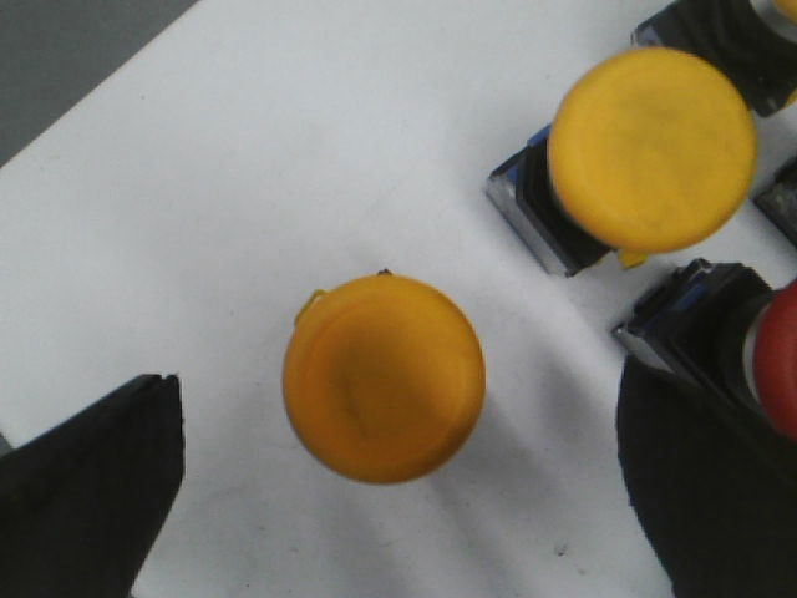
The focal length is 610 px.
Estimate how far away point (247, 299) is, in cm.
18.8
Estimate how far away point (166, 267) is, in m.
0.19
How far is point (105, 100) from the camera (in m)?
0.19
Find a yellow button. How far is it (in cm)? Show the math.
Position in the image: (651, 146)
Opposite edges: (579, 224), (725, 78)
Size in the image = sqrt((725 - 579)^2 + (224 - 78)^2) = 206 px
Real size: about 3.8 cm
Depth = focal length * real size / size in the image = 610 * 3.8 / 206 = 11.3 cm
